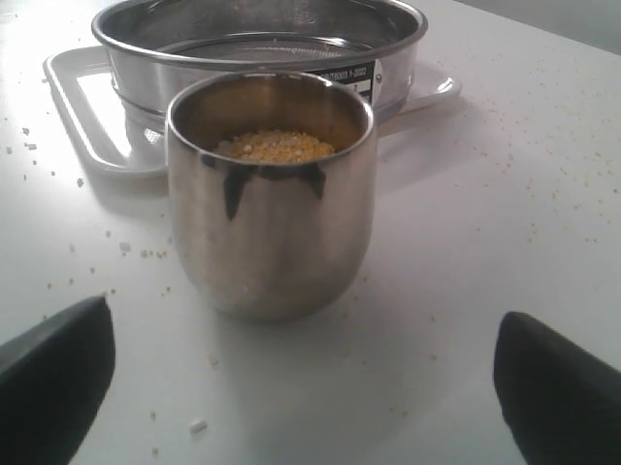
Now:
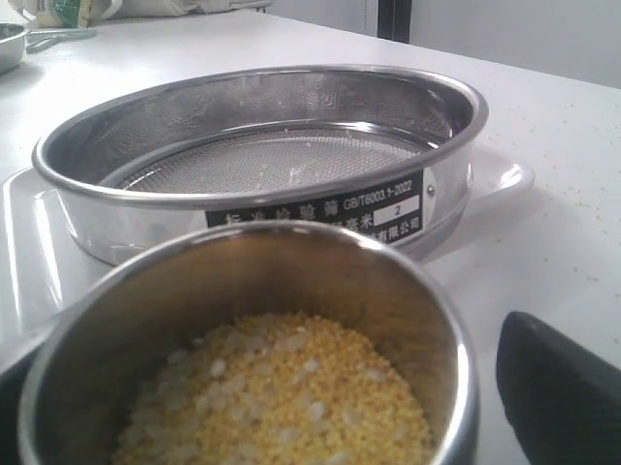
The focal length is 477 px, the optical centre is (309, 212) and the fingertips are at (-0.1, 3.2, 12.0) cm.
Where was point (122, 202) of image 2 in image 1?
[162, 62]
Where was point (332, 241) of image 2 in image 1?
[313, 83]
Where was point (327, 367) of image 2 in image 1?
[307, 154]
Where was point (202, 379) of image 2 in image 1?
[238, 152]
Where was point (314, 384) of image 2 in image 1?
[299, 159]
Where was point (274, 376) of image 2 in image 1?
[278, 154]
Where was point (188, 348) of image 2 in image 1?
[230, 140]
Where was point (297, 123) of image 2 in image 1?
[284, 35]
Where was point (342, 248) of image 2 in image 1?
[317, 85]
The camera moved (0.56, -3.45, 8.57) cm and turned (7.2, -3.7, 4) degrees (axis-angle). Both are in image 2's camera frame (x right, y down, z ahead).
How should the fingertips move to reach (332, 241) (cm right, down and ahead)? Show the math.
Match in image 1: (313, 83)
Lens distortion: small
Corrected for the turn = (313, 83) rotated by (-7.2, 3.7, -4) degrees = (337, 144)
Shift in y = 144 - 241 = -97 px
Pixels from centre = 144 - 212 = -68 px
Depth = (focal length · move down - pixels from centre · move ahead) / shift = (477 · (-3.45) - (-68) · 8.57) / (-97) = (-1645.65 - (-582.76)) / (-97) = -1062.89 / (-97) = 11.0 cm
Right of the camera = (x - centre x) · depth / focal length = (332 - 309) · 11.0 / 477 = 0.5 cm
Down from the camera = (y - centre y) · depth / focal length = (241 - 212) · 11.0 / 477 = 0.7 cm
From the fingertips = (right, down, depth) - fingertips = (0.5, 0.7, 11.0) - (-0.1, 3.2, 12.0) = (0.6, -2.5, -1.0) cm
Between the fingers? no
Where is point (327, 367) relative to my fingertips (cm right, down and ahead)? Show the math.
Match in image 1: (307, 154)
Lens distortion: small
Corrected for the turn = (307, 154) rotated by (-7.2, 3.7, -4) degrees = (336, 213)
Shift in y = 213 - 367 = -154 px
Pixels from centre = 213 - 212 = 1 px
Depth = (focal length · move down - pixels from centre · move ahead) / shift = (477 · (-3.45) - 1 · 8.57) / (-154) = (-1645.65 - 8.57) / (-154) = -1654.22 / (-154) = 10.7 cm
Right of the camera = (x - centre x) · depth / focal length = (327 - 309) · 10.7 / 477 = 0.4 cm
Down from the camera = (y - centre y) · depth / focal length = (367 - 212) · 10.7 / 477 = 3.5 cm
From the fingertips = (right, down, depth) - fingertips = (0.4, 3.5, 10.7) - (-0.1, 3.2, 12.0) = (0.5, 0.3, -1.3) cm
Between the fingers? yes
